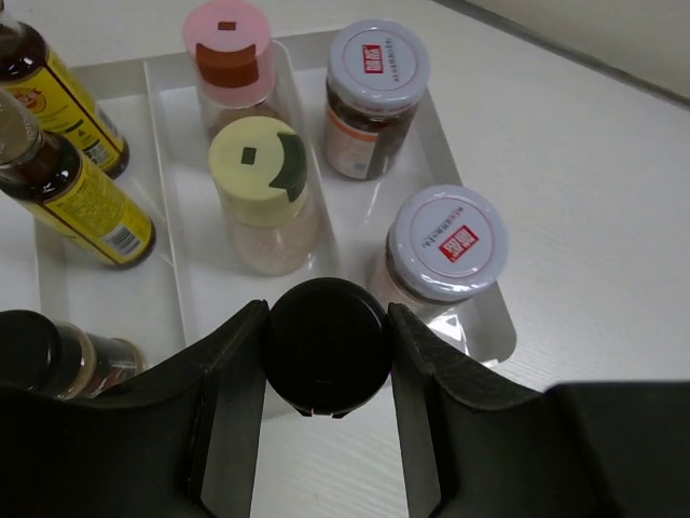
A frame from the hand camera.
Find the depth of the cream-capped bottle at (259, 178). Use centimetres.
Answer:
19.9 centimetres.
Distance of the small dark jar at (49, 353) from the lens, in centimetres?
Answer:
17.4 centimetres from the camera.
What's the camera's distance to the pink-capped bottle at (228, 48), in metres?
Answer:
0.219 metres.
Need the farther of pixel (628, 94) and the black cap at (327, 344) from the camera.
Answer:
Looks like pixel (628, 94).
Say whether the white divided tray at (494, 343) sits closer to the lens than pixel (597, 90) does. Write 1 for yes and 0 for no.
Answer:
1
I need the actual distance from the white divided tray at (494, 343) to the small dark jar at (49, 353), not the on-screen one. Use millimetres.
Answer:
They're about 249 millimetres apart.
